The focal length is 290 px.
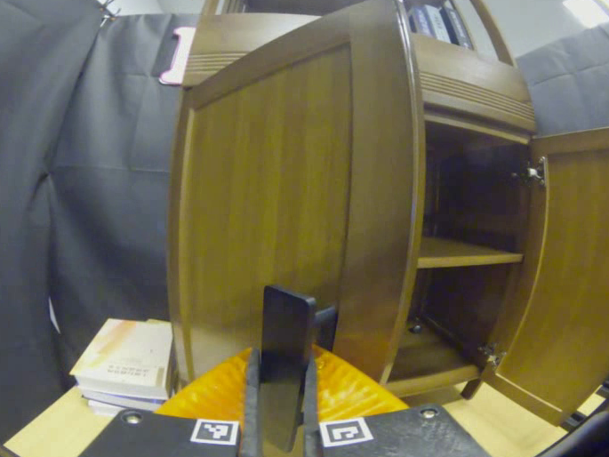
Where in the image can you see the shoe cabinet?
(474, 87)

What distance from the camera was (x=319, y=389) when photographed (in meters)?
0.088

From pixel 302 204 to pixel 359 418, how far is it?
10.3 cm

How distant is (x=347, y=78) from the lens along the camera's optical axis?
0.107 meters

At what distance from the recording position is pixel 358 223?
0.368ft

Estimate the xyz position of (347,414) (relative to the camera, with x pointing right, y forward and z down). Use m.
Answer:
(0.016, 0.074, 0.069)

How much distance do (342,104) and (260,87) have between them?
54mm

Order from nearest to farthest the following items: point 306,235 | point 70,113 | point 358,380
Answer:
point 358,380, point 306,235, point 70,113

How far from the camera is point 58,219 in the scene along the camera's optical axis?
55.3 centimetres

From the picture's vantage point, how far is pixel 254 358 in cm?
11.7

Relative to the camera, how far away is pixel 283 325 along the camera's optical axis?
0.110m

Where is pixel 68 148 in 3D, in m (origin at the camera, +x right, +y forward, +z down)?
(-0.650, 0.554, -0.243)

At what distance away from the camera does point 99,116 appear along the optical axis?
0.583 m

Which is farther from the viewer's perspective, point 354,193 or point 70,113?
point 70,113

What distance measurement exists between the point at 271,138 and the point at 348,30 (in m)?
0.075

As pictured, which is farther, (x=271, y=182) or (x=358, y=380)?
(x=271, y=182)

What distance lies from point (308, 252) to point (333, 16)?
13.9 centimetres

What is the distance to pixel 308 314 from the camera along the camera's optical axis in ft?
0.340
